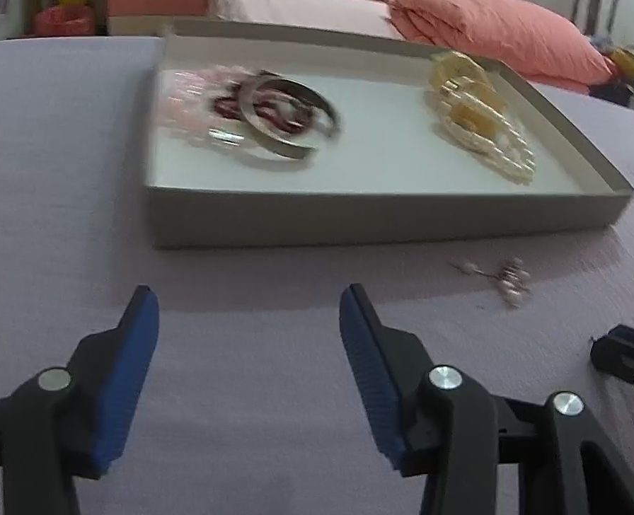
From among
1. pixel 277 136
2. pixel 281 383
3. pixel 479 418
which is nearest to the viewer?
pixel 479 418

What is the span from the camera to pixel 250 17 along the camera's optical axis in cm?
119.7

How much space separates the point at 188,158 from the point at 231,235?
6.9cm

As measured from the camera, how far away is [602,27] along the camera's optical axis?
2045 mm

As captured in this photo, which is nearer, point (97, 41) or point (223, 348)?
point (223, 348)

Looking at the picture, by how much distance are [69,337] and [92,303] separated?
1.8 cm

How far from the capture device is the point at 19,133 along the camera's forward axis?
211 millimetres

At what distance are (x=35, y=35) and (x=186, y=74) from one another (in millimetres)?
1705

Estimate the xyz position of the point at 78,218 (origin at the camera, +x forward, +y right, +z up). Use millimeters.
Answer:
(183, -112, 16)

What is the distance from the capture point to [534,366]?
0.187 meters

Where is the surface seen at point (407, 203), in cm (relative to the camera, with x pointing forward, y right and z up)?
(19.5, 4.2, 2.4)

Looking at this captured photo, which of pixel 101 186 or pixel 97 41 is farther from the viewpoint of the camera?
pixel 97 41

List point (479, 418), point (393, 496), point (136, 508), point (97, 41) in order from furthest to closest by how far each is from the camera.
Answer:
point (97, 41)
point (393, 496)
point (136, 508)
point (479, 418)

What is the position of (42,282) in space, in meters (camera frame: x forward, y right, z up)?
(0.156, -0.113, -0.014)

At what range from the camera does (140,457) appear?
125 millimetres

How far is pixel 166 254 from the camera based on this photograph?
0.183 meters

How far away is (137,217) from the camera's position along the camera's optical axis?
193mm

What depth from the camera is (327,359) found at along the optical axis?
169 millimetres

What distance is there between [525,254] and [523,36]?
1199mm

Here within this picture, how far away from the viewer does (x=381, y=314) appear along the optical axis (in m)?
0.189

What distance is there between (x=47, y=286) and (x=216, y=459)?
0.323 feet

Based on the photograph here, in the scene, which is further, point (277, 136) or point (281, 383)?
point (277, 136)

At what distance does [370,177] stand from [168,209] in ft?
0.421
